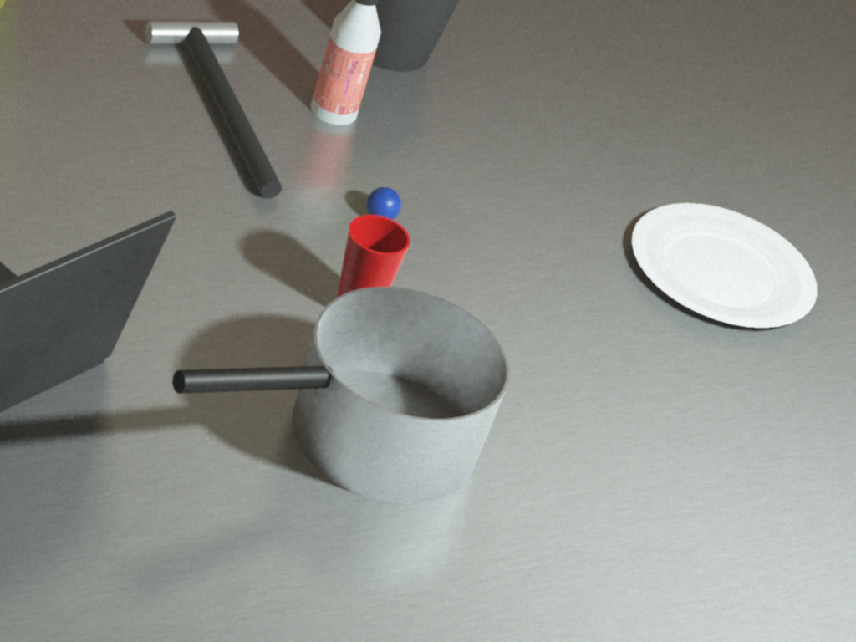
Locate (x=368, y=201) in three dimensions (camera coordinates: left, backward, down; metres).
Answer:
(0.068, -2.678, -0.135)

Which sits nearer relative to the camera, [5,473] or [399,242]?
[5,473]

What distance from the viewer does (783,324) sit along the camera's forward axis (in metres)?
2.713

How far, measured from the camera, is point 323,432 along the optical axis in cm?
232.2

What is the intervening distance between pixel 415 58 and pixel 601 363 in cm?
54.5

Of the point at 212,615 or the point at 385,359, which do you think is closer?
the point at 212,615

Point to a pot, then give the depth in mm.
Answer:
(393,372), 2482 mm

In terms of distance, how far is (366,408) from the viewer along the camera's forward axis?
7.450 feet

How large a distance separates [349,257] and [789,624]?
0.593m

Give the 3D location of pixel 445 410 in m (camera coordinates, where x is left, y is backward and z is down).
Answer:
(-0.019, -2.463, 0.093)

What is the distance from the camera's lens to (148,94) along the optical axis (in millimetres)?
2770

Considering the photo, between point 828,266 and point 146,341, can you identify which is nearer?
point 146,341

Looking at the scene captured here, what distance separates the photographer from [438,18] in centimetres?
289.7

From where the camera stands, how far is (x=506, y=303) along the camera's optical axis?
263.7 centimetres

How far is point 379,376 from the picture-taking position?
2.476 metres

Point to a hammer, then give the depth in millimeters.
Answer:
(220, 89), 2775 millimeters

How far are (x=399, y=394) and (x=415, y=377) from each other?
0.031 meters

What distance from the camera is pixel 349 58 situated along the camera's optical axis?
276.4cm

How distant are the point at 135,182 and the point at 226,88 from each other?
0.206 m
